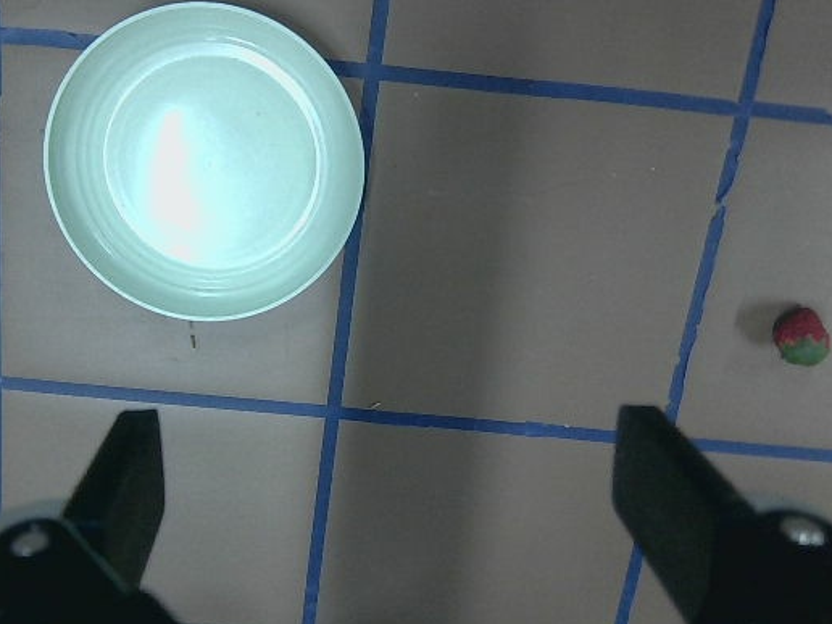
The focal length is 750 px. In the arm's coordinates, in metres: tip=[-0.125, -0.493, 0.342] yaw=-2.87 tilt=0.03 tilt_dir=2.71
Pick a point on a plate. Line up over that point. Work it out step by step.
Plate: pixel (202, 144)
Going straight down, the gripper lands at: (350, 191)
Gap right in the picture ≈ -0.092 m
Gap up in the picture ≈ 0.030 m
Picture right, in the arm's axes = (cos(yaw), sin(yaw)) = (cos(-2.87), sin(-2.87)) = (-0.963, -0.268)
Picture up, in the arm's axes = (-sin(yaw), cos(yaw)) = (0.268, -0.963)
Move = gap right × picture right + gap up × picture up = -0.092 × (-0.963, -0.268) + 0.030 × (0.268, -0.963) = (0.097, -0.004) m
New position = tip + move = (-0.125, -0.493) + (0.097, -0.004) = (-0.028, -0.497) m
Distance to move = √(0.097² + (-0.004)²) = 0.097 m
Lined up already (within 0.02 m)? 0.097 ≥ 0.02, so no
